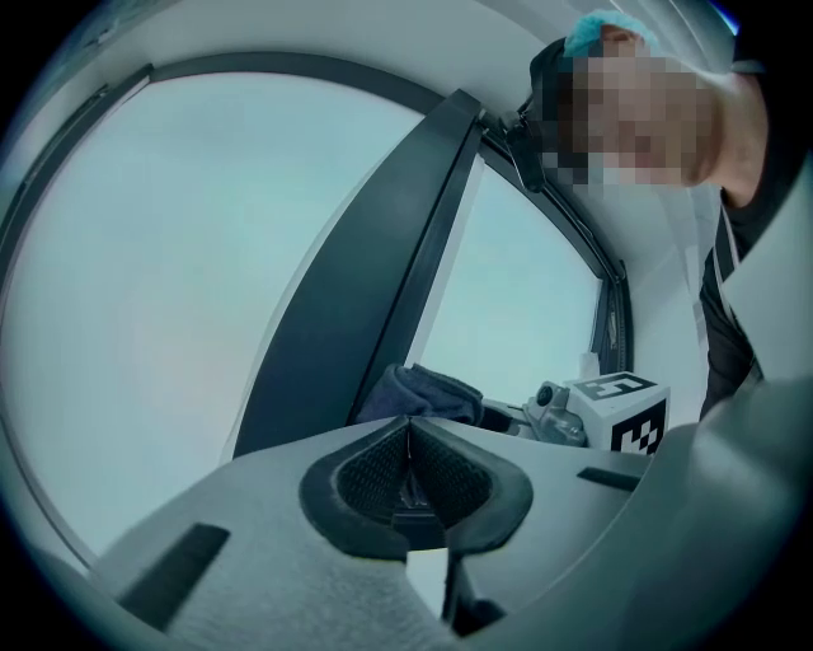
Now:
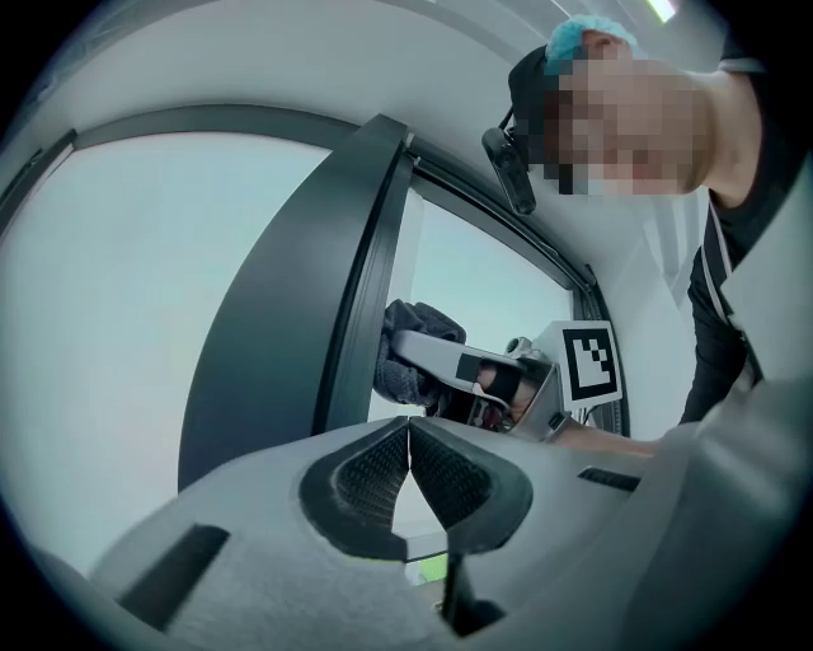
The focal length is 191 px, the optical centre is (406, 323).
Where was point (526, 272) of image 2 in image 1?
[563, 249]
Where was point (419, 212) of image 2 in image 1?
[481, 175]
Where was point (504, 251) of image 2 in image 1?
[547, 224]
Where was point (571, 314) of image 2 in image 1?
[597, 302]
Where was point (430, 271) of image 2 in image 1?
[482, 219]
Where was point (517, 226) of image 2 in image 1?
[561, 204]
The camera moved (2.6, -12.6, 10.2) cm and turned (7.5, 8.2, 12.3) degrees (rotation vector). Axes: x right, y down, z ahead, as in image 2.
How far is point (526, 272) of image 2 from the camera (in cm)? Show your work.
Same point in image 1: (563, 249)
Lens distortion: too large to triangulate
Estimated depth: about 54.8 cm
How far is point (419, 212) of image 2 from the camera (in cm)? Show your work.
Same point in image 1: (481, 175)
Lens distortion: too large to triangulate
Estimated depth: about 41.2 cm
